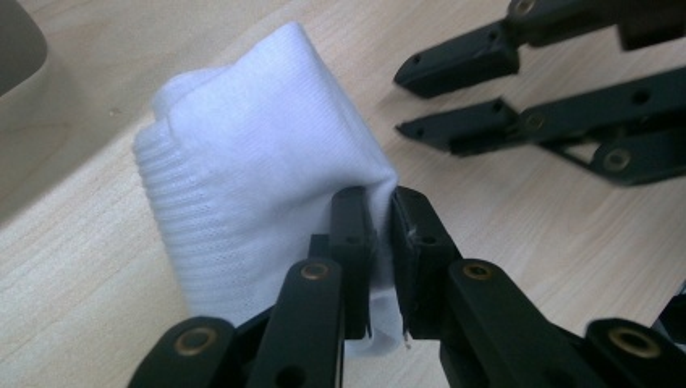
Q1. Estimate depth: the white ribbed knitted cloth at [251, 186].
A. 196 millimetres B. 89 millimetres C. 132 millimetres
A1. B

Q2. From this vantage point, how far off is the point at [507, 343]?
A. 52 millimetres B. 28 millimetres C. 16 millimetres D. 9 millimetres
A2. A

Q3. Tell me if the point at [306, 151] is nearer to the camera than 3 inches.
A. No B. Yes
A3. A

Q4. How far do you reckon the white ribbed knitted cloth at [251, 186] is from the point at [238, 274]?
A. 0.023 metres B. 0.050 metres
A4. A

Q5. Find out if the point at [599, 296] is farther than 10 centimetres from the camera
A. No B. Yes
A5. B

